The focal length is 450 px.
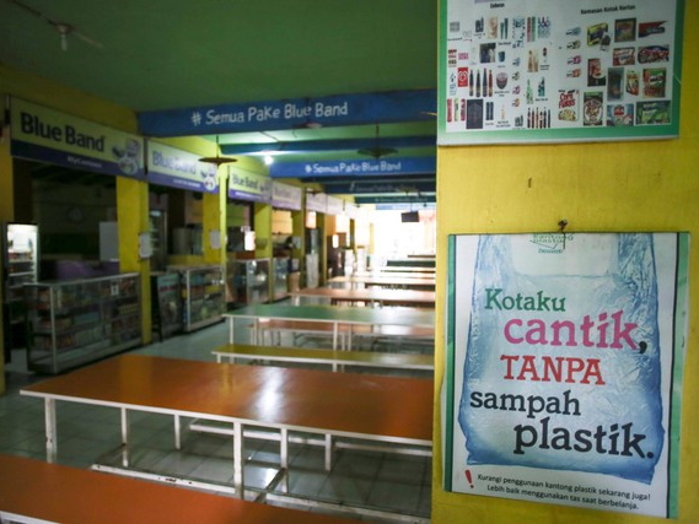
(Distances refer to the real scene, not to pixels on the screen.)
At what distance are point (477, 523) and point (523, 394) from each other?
418mm

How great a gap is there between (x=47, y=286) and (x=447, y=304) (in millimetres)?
5622

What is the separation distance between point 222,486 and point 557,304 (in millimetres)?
2393

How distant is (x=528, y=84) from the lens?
1181 millimetres

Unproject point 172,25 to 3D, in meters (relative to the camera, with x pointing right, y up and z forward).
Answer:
(-1.57, 2.11, 3.93)

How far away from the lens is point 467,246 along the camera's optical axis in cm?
126

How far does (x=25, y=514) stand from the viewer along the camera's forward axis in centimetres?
163

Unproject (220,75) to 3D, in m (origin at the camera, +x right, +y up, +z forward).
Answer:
(-1.52, 2.20, 5.22)

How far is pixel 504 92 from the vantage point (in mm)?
1191

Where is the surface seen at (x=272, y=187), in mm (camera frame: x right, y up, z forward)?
(-1959, 1894, 11219)

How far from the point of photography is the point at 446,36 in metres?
1.21

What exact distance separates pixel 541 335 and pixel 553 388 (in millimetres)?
147

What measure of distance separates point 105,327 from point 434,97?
5.51m

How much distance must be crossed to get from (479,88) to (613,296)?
0.66m

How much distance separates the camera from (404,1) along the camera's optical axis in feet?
11.8

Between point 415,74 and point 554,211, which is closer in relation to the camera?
point 554,211

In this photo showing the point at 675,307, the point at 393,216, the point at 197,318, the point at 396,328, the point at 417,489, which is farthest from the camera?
the point at 393,216

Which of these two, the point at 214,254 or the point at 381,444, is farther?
the point at 214,254

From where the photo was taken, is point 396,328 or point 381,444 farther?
point 396,328

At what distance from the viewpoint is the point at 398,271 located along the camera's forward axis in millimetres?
11506

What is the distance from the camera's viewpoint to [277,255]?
1276cm

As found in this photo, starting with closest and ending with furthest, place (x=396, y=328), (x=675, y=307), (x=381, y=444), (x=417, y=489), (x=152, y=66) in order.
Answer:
(x=675, y=307)
(x=417, y=489)
(x=381, y=444)
(x=152, y=66)
(x=396, y=328)

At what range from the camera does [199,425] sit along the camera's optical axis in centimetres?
371
